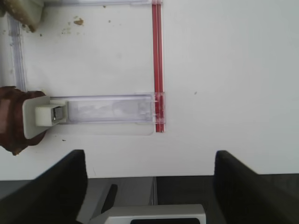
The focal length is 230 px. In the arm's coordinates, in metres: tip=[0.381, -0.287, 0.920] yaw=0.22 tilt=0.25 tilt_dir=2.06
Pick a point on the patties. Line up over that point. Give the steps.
Patties: pixel (12, 121)
Spot straight below the gripper: (158, 114)
Gap right in the image ≈ -0.137 m
Gap up in the image ≈ 0.003 m
Image right, in the arm's axes = (cos(yaw), sin(yaw)) = (cos(0.22), sin(0.22)) = (0.976, 0.218)
Image up, in the arm's axes = (-sin(yaw), cos(yaw)) = (-0.218, 0.976)
Move = gap right * image right + gap up * image up = -0.137 * (0.976, 0.218) + 0.003 * (-0.218, 0.976) = (-0.134, -0.027) m
New position = tip + move = (0.381, -0.287) + (-0.134, -0.027) = (0.247, -0.314) m
Length of the move = sqrt((-0.134)^2 + (-0.027)^2) = 0.137 m
Lined up before moving (within 0.02 m)? 0.137 >= 0.02, so no
